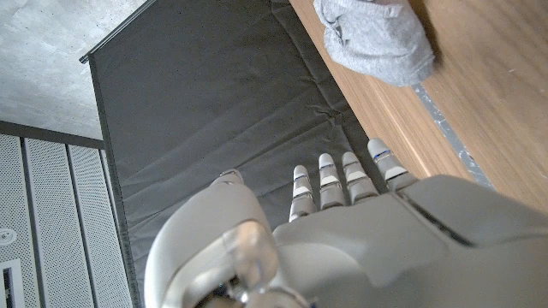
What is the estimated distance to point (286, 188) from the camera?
0.515m

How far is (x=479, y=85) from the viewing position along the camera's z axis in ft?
0.561

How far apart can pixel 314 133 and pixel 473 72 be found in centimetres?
35.5

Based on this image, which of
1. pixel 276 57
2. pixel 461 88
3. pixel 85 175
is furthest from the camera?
pixel 85 175

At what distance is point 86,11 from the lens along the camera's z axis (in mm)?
795

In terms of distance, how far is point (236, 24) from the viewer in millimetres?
642

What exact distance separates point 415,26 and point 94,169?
1680mm

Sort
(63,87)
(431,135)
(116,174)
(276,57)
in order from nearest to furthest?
(431,135) < (276,57) < (116,174) < (63,87)

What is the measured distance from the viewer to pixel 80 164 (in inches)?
46.23

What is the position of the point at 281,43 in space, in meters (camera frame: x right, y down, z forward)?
(0.020, -0.343, 0.589)

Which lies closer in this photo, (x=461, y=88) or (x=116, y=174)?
(x=461, y=88)

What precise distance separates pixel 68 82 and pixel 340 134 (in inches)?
53.21

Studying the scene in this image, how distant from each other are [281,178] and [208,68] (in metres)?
0.425

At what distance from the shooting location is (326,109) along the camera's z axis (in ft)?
1.712

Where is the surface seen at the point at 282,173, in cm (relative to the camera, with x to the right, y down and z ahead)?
(2.2, 2.6, 52.3)

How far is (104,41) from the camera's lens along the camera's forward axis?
0.809 m

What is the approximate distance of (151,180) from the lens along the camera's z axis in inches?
24.55

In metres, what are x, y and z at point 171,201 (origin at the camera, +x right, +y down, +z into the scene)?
(-0.322, 0.110, 0.592)

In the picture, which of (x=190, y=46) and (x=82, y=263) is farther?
(x=82, y=263)

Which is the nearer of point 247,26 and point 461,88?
point 461,88

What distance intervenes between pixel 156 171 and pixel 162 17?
0.560m

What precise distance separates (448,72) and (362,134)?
304 mm

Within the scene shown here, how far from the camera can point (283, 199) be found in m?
0.512
